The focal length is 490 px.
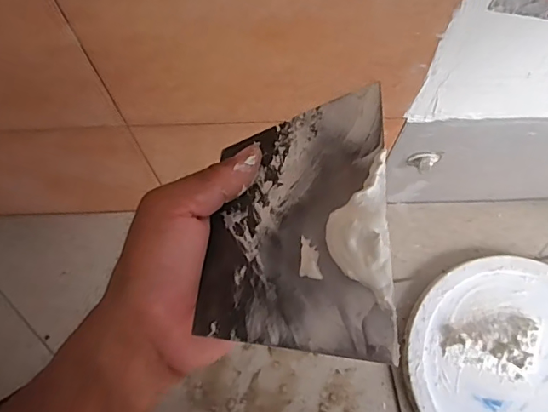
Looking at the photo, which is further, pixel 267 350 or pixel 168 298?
pixel 267 350

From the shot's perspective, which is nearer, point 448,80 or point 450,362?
point 448,80

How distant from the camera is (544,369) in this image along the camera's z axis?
0.682m

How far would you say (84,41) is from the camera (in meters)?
0.384

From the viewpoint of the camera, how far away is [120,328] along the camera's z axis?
0.232m

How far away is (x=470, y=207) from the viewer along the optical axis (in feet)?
2.655

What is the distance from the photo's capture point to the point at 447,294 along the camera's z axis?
705 millimetres

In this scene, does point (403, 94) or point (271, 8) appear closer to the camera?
point (271, 8)

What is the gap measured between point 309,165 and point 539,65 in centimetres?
29.9

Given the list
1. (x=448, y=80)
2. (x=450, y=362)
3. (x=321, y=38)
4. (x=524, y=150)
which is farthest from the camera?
(x=450, y=362)

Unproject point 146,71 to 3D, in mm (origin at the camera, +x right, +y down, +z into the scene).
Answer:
(-109, -115, 421)

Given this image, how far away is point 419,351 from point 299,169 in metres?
0.505

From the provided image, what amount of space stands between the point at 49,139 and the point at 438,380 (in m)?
0.588

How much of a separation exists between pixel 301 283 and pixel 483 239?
0.613m

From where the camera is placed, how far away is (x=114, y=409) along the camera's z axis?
24.4 cm

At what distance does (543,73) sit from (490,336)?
38.1 cm

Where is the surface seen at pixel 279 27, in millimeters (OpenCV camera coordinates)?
(4, -135, 373)

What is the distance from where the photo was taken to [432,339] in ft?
2.252

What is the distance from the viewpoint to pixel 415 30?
386 millimetres

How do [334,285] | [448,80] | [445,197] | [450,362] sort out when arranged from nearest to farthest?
[334,285] < [448,80] < [450,362] < [445,197]

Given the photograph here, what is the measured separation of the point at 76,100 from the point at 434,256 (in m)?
0.537

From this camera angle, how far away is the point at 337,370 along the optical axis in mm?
692

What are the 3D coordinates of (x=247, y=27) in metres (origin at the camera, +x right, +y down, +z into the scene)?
(-0.020, -0.135, 0.371)
